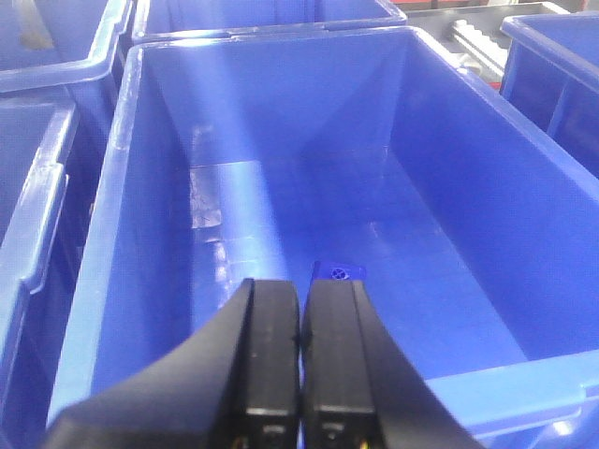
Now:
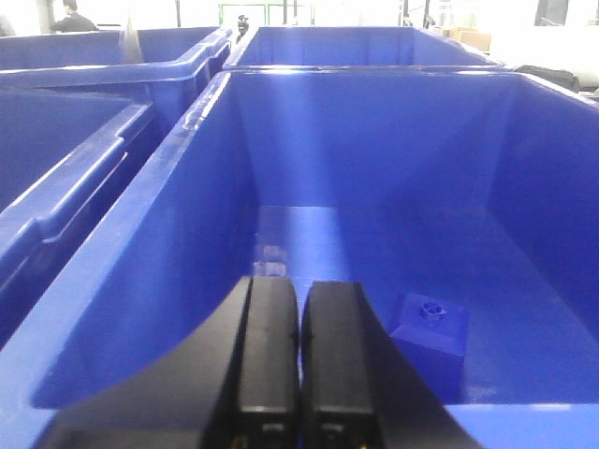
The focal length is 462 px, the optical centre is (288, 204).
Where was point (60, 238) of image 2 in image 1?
[44, 285]
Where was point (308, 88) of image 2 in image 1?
[221, 57]
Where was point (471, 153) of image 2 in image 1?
[373, 102]
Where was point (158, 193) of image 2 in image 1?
[116, 236]
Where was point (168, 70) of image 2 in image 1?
[84, 71]
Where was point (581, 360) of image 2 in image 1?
[454, 280]
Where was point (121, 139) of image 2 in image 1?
[61, 166]
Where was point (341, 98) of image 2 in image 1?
[253, 64]
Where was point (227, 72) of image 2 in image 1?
[139, 47]
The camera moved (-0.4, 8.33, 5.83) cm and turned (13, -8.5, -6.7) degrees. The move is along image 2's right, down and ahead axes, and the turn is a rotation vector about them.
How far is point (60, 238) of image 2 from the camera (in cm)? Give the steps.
Match in image 1: (44, 285)
Lens distortion: small
Without the rotation = (44, 285) rotated by (-13, 8.5, 6.7) degrees = (101, 364)
Parallax in y = 364 - 238 = 126 px
Pixels from centre = 364 - 204 = 160 px
Depth = (focal length * move down - pixels from centre * move ahead) / parallax = (462 * 8.33 - 160 * 5.83) / 126 = (3848.46 - 932.8) / 126 = 2915.66 / 126 = 23.1 cm
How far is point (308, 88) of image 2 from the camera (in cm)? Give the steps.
Match in image 1: (221, 57)
Lens distortion: small
Without the rotation = (221, 57) rotated by (-13, 8.5, 6.7) degrees = (302, 165)
Parallax in y = 165 - 88 = 77 px
Pixels from centre = 165 - 204 = -39 px
Depth = (focal length * move down - pixels from centre * move ahead) / parallax = (462 * 8.33 - (-39) * 5.83) / 77 = (3848.46 - (-227.37)) / 77 = 4075.83 / 77 = 52.9 cm
